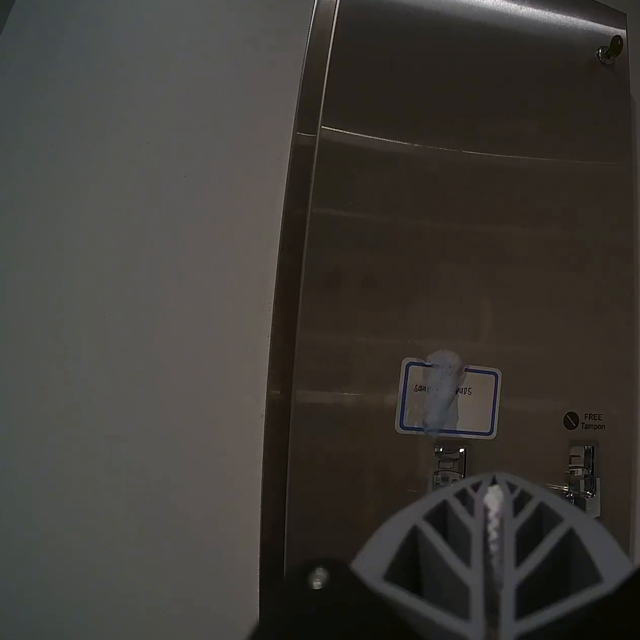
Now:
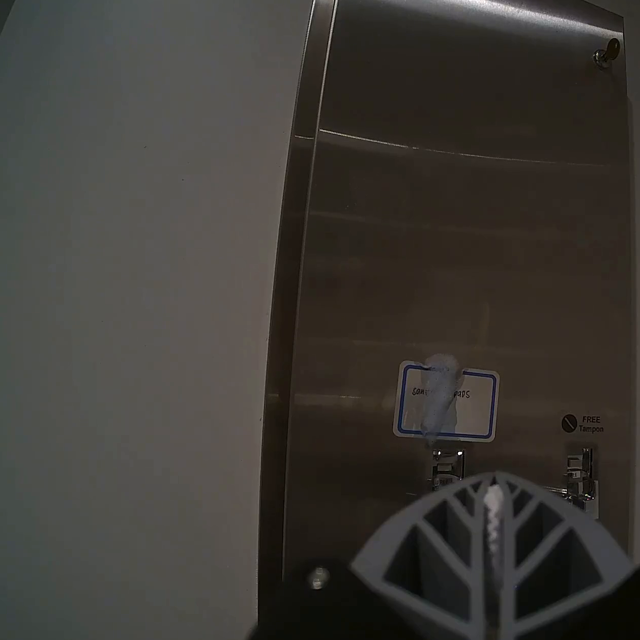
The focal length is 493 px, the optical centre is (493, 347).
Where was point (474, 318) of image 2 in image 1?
[476, 315]
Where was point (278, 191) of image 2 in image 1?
[280, 188]
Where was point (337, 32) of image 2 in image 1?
[339, 29]
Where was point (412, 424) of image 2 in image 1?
[413, 421]
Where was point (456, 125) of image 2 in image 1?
[459, 122]
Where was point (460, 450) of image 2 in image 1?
[461, 447]
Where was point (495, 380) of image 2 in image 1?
[497, 378]
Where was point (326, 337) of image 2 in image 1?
[328, 334]
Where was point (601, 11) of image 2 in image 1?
[603, 8]
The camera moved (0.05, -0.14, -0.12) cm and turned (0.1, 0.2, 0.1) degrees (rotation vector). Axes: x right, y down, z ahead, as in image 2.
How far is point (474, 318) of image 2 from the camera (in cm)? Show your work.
Same point in image 1: (476, 315)
Lens distortion: small
Without the rotation = (476, 315) rotated by (-0.1, -0.2, -0.1) degrees = (474, 316)
Parallax in y = 316 - 318 = -2 px, too small to triangulate
Depth by eye ≈ 41.7 cm
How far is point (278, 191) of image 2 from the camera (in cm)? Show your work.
Same point in image 1: (280, 188)
Lens distortion: too large to triangulate
Depth by eye ≈ 41.6 cm
